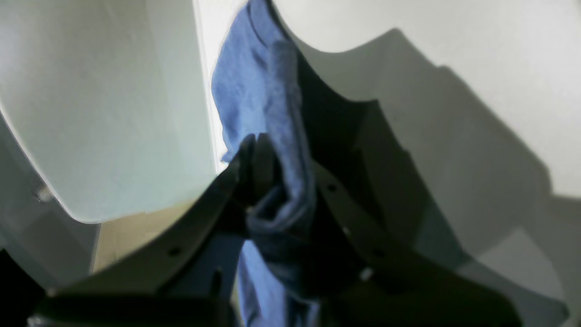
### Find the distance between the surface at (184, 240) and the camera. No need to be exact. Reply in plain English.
Seen from the camera, the surface at (184, 240) lies at a depth of 0.06 metres.

